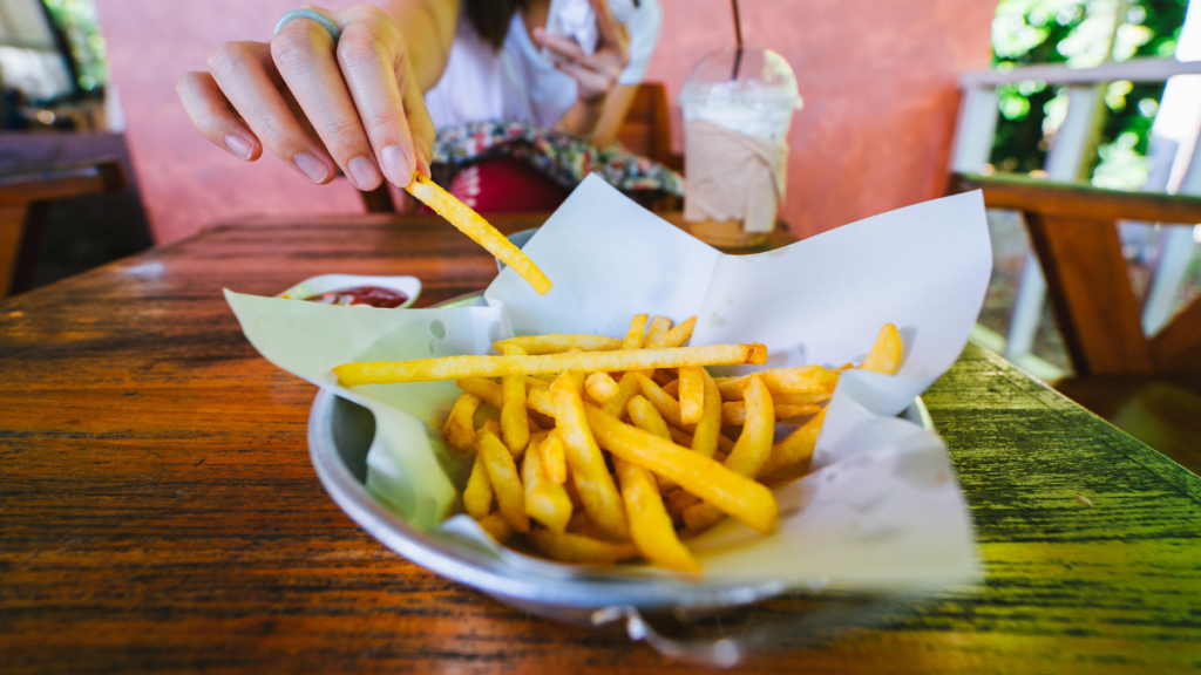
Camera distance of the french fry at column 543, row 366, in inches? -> about 7.9 inches
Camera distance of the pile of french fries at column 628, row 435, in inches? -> about 7.2 inches
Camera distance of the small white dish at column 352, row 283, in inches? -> about 13.8 inches
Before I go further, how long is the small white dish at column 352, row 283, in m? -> about 0.077 meters
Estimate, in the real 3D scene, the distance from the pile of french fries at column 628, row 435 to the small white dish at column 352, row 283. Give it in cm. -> about 22.7 centimeters
